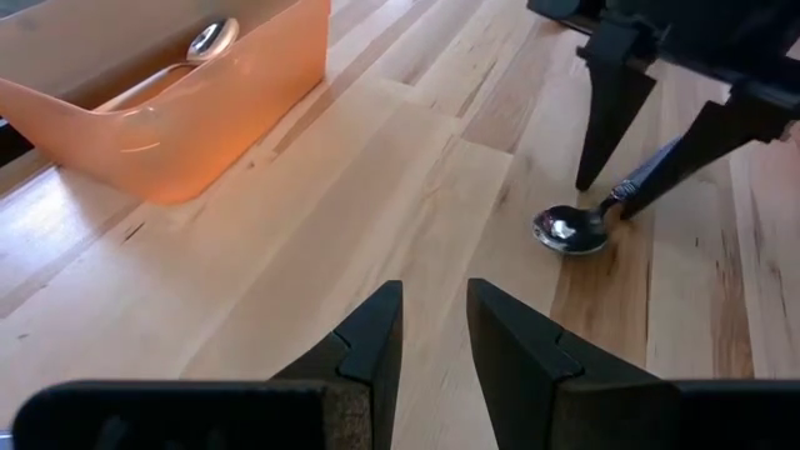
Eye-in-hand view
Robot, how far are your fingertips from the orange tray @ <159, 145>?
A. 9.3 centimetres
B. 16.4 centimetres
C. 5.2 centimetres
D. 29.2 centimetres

B

